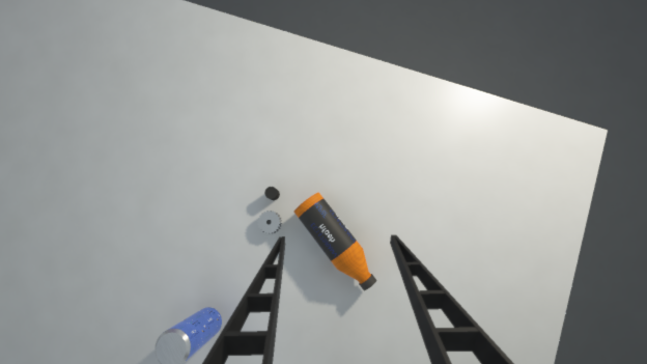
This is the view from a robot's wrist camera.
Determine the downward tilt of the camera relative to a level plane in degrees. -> Around 80°.
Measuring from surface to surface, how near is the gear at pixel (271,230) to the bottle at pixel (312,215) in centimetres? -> Around 3 centimeters.
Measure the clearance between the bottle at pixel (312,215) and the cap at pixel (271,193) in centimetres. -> Around 5 centimeters.
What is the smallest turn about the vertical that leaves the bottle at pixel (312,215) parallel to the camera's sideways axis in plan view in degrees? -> Around 52°.
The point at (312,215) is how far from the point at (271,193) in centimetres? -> Around 10 centimeters.
